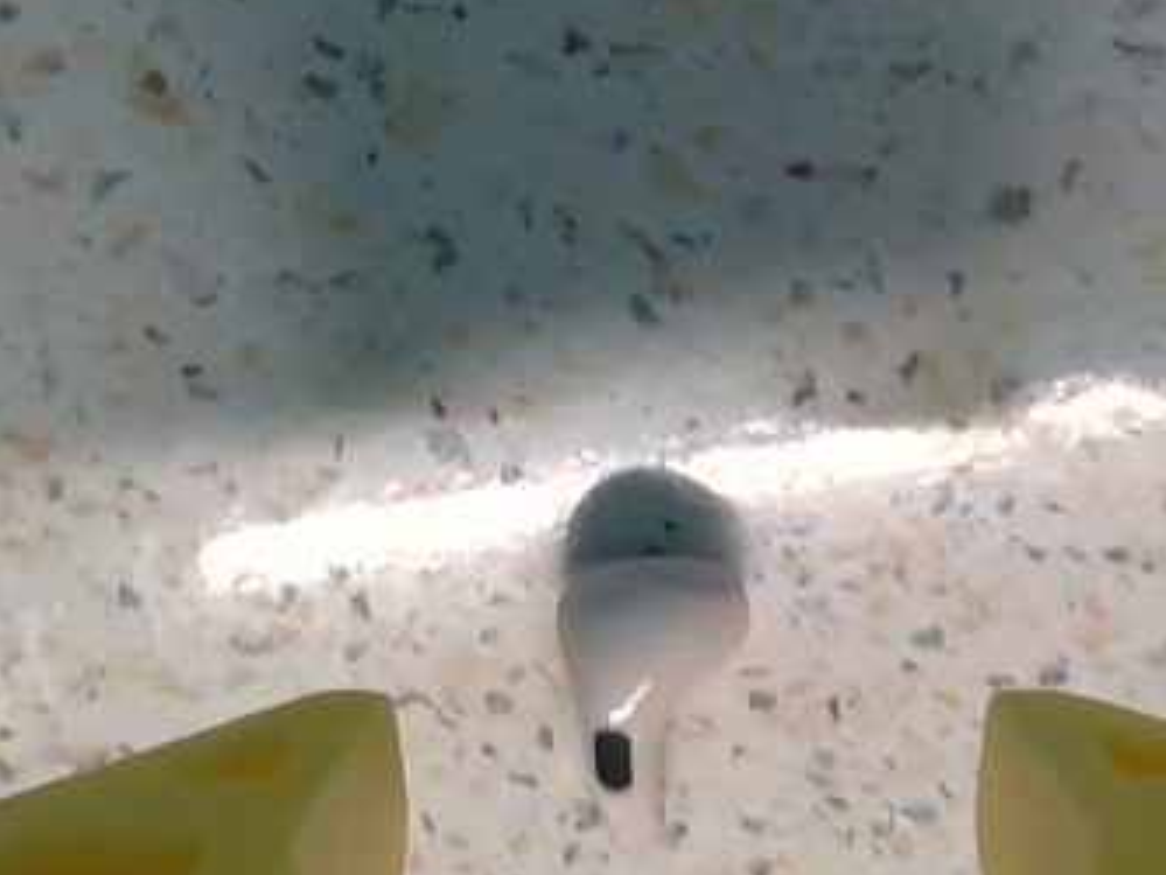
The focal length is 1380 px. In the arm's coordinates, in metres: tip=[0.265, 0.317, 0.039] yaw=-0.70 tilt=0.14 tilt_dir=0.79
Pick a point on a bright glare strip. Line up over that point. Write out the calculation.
Bright glare strip: pixel (404, 533)
Where the gripper would land: (686, 596)
Error right in the image ≈ -0.025 m
Error up in the image ≈ 0.001 m
Image right, in the arm's axes = (cos(yaw), sin(yaw)) = (cos(-0.70), sin(-0.70)) = (0.765, -0.644)
Image up, in the arm's axes = (-sin(yaw), cos(yaw)) = (0.644, 0.765)
Move = error right * image right + error up * image up = -0.025 * (0.765, -0.644) + 0.001 * (0.644, 0.765) = (-0.018, 0.017) m
Target = tip + move = (0.265, 0.317) + (-0.018, 0.017) = (0.247, 0.334) m
Distance to move = sqrt((-0.018)^2 + 0.017^2) = 0.025 m
Already lined up (within 0.02 m)? 0.025 >= 0.02, so no
